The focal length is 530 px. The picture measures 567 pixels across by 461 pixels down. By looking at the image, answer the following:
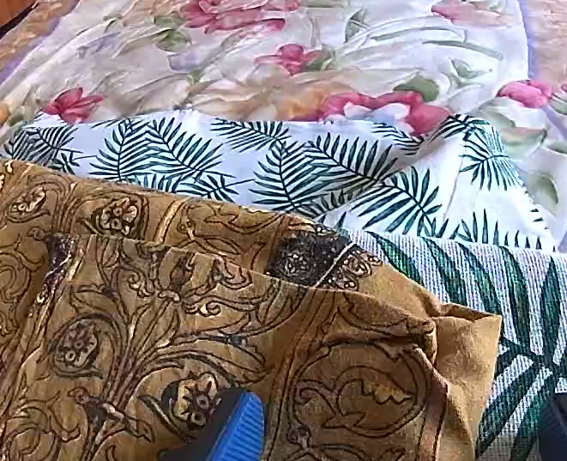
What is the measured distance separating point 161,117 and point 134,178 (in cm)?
10.6

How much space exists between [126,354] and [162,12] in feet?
3.330

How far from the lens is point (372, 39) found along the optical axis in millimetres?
802

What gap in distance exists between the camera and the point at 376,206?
417 mm

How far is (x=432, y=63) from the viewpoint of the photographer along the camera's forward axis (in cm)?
72.7

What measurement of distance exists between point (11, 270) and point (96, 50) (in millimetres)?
893

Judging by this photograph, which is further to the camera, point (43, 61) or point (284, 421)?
point (43, 61)

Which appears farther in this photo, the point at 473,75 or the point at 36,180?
the point at 473,75

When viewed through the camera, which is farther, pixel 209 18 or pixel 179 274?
pixel 209 18

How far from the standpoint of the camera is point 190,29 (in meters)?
0.928

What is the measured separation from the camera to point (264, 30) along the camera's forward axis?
0.869m

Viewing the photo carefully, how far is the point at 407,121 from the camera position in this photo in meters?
0.617

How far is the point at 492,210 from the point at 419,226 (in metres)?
0.074

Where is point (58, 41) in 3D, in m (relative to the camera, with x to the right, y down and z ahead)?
(-0.483, -0.387, 0.986)

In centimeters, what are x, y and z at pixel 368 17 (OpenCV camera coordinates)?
(13.4, -37.4, 87.1)

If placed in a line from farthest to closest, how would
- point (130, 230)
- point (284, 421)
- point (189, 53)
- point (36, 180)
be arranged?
point (189, 53), point (36, 180), point (130, 230), point (284, 421)

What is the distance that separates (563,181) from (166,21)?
794mm

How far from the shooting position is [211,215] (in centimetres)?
16.4

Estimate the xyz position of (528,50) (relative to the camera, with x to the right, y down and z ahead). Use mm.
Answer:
(375, -295, 743)

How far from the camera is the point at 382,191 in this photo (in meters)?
0.428

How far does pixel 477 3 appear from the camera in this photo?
0.876 metres

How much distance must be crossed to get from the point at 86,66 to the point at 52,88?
7.7cm

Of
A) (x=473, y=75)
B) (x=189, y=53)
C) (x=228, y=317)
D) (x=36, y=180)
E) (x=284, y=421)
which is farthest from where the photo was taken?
(x=189, y=53)
